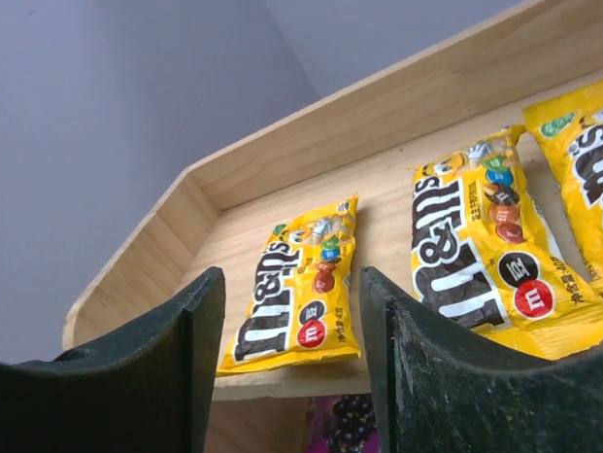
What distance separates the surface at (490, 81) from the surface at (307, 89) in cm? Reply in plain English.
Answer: Best guess: 50.2 cm.
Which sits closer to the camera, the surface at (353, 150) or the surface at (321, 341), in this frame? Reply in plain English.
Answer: The surface at (321, 341).
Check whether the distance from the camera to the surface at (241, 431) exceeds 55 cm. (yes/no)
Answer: no
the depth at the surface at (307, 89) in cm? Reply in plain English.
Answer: Looks like 72.7 cm.
